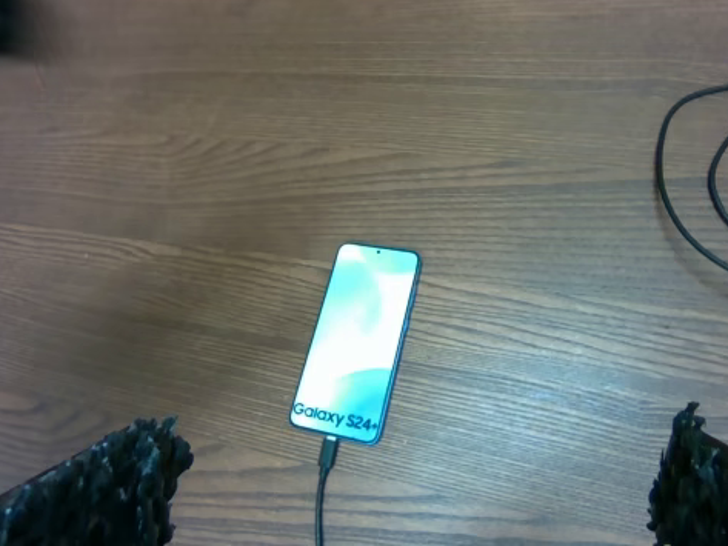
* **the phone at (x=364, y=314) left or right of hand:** Left.
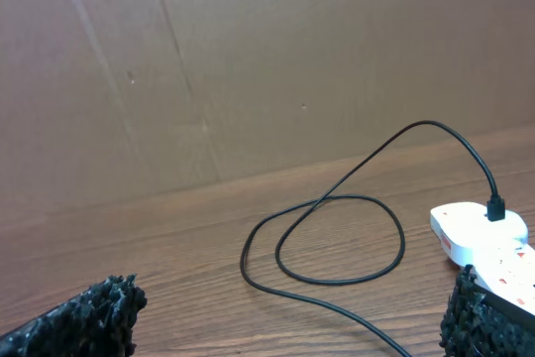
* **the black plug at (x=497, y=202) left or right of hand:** Right.
